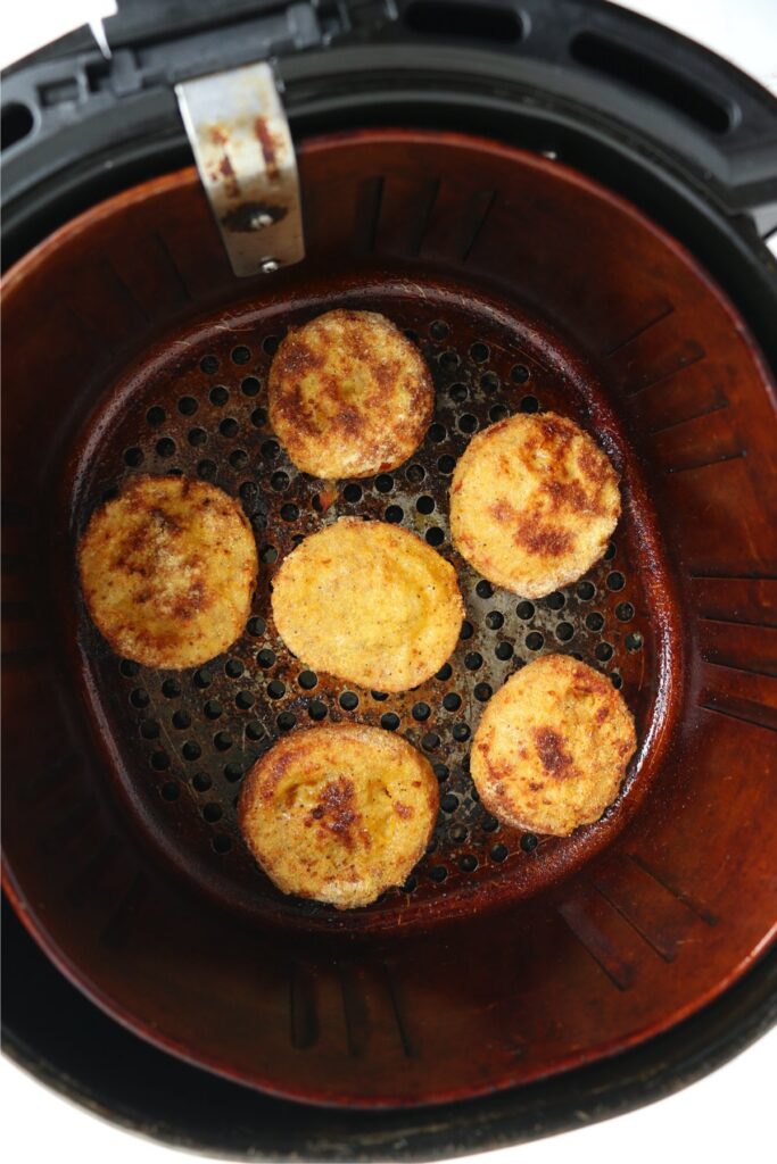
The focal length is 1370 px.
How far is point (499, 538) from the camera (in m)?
0.423
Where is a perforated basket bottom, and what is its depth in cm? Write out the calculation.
Location: (270, 682)
Endpoints: (339, 291), (368, 924)
Size in pixels = √((368 - 339)² + (924 - 291)²) = 634 px
Actual size ≈ 20.2 cm
Distance = focal length × actual size / size in pixels = 1370 × 20.2 / 634 = 43.6 cm
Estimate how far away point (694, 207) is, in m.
0.362
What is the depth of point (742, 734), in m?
0.417
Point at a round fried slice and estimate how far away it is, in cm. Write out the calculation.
Location: (338, 813)
Endpoints: (242, 831), (436, 791)
Size in pixels = √((436 - 242)² + (831 - 791)²) = 198 px
Actual size ≈ 6.1 cm
Distance = focal length × actual size / size in pixels = 1370 × 6.1 / 198 = 42.2 cm
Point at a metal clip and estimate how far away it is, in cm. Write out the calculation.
Location: (246, 165)
Endpoints: (223, 73), (274, 271)
Size in pixels = √((274 - 223)² + (271 - 73)²) = 204 px
Actual size ≈ 5.2 cm
Distance = focal length × actual size / size in pixels = 1370 × 5.2 / 204 = 34.9 cm
